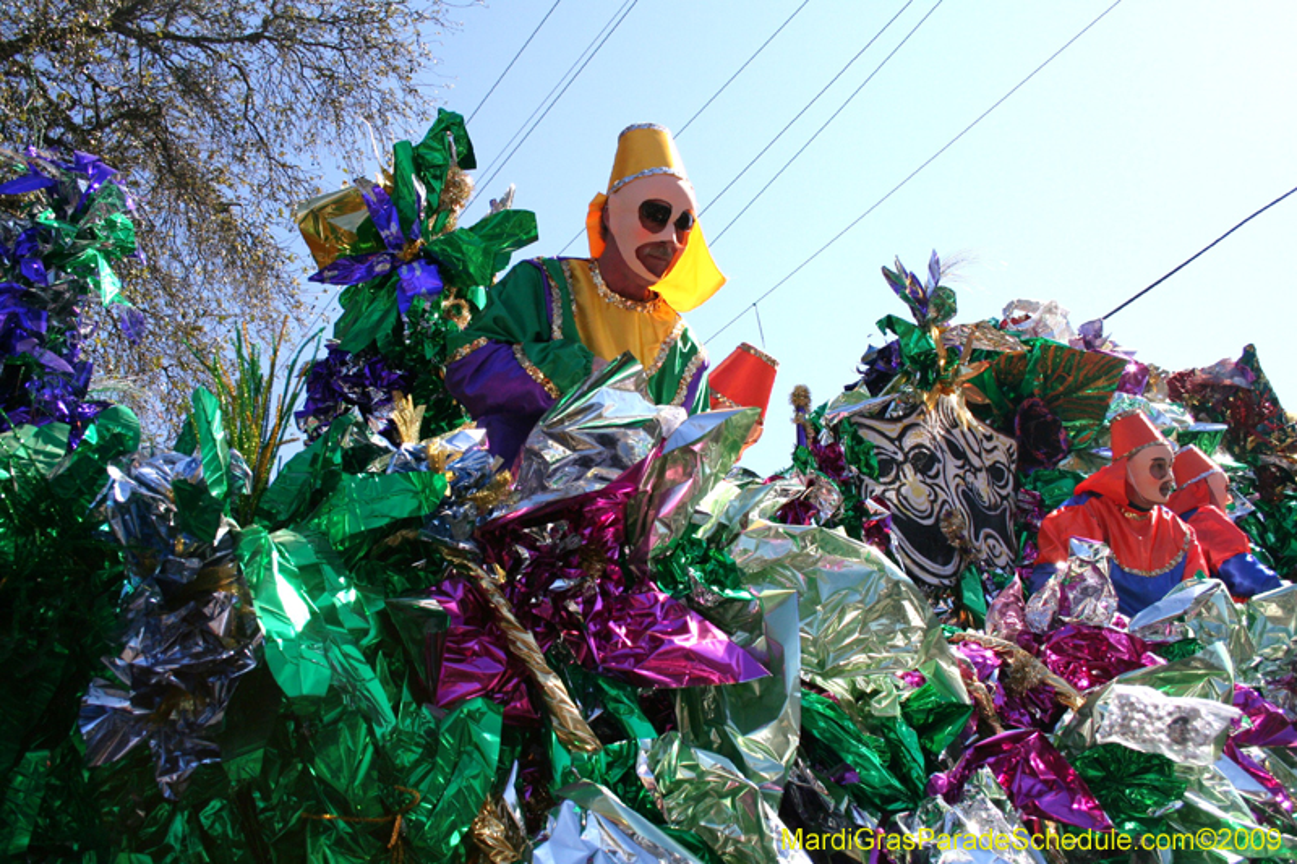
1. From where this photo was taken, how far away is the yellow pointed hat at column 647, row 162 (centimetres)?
412.8 centimetres.
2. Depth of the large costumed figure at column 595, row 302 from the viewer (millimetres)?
About 4054 millimetres from the camera.
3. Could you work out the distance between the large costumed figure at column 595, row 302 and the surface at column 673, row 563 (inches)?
About 43.4 inches, straight-line.
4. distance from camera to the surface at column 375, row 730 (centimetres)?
277.4 centimetres.
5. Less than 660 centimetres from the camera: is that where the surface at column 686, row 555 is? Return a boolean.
True
